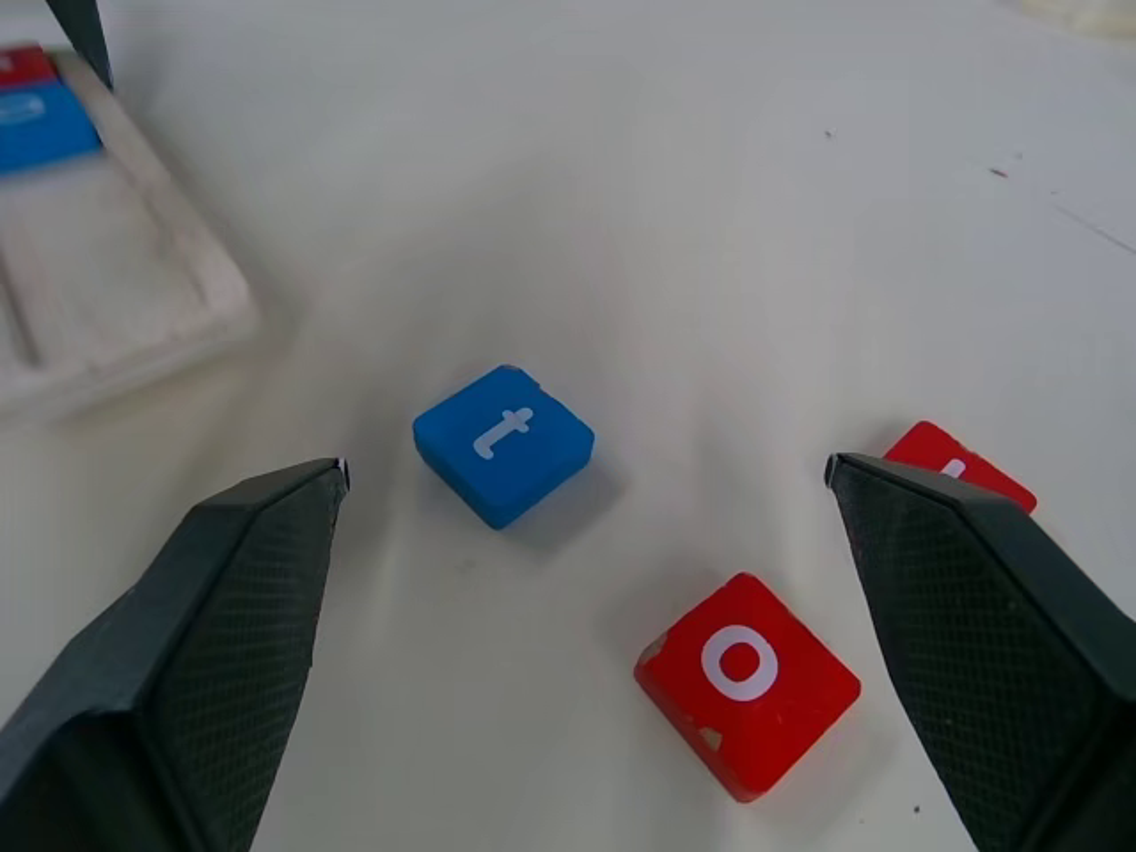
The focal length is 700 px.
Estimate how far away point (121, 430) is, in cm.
16.9
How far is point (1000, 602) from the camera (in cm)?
6.6
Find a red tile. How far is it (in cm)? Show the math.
Position in the image: (739, 675)
Edge pixels: (687, 740), (802, 625)
Span in pixels = √((802 - 687)² + (740 - 625)²) = 163 px
Real span ≈ 3.1 cm
Depth = focal length × real span / span in pixels = 700 × 3.1 / 163 = 13.3 cm
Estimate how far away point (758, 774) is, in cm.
12.0
